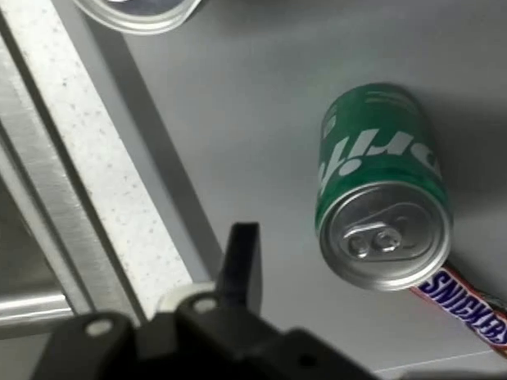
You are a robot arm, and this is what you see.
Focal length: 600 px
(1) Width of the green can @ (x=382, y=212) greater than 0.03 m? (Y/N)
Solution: Y
